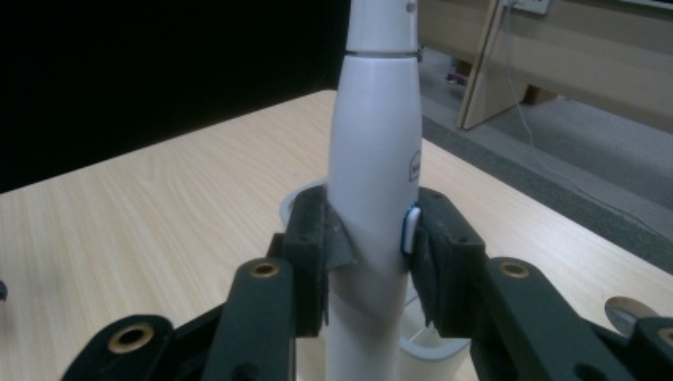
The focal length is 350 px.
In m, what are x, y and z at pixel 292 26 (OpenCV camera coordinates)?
(-0.128, -0.489, 1.025)

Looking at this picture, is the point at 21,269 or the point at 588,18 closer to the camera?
the point at 21,269

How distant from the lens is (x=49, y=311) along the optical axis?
30.0cm

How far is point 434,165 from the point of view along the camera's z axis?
18.50 inches

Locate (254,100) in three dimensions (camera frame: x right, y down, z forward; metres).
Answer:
(-0.245, -0.270, 1.042)

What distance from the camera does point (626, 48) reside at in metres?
1.125

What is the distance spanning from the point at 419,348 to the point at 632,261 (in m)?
0.321

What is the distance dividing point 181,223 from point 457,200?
320 millimetres

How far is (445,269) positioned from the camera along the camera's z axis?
0.074 metres

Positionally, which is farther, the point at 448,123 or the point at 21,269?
the point at 448,123

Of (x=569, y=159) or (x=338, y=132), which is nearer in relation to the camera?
(x=338, y=132)

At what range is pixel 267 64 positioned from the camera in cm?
102.1

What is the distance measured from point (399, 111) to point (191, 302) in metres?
0.294

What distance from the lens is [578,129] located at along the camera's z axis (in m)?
1.743

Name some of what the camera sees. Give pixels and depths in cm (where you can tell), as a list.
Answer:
- toothbrush handle (373, 183): 8.6 cm
- cup (421, 346)

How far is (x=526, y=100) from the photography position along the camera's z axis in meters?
1.907

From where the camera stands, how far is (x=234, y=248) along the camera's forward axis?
35.4 cm

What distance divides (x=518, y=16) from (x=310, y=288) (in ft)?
5.182
